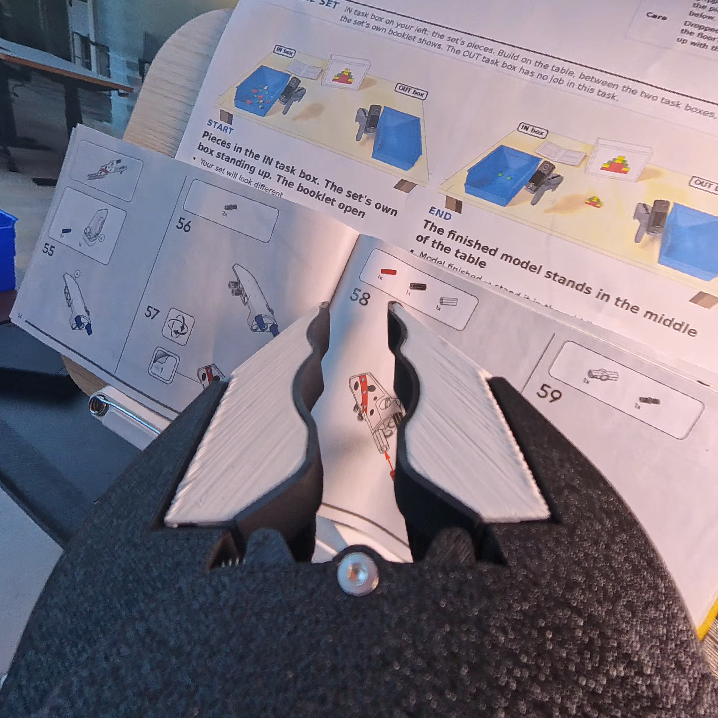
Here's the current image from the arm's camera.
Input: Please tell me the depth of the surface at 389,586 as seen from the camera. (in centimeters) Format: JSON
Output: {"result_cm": 5.2}
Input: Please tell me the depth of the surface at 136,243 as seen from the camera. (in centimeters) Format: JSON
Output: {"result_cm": 19.8}
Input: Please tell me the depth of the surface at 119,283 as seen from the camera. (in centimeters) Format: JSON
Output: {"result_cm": 20.1}
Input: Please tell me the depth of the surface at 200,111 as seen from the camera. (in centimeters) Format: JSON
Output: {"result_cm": 19.1}
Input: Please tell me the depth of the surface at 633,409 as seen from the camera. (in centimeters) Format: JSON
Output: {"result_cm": 14.6}
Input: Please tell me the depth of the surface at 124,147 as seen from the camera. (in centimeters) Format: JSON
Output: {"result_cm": 20.2}
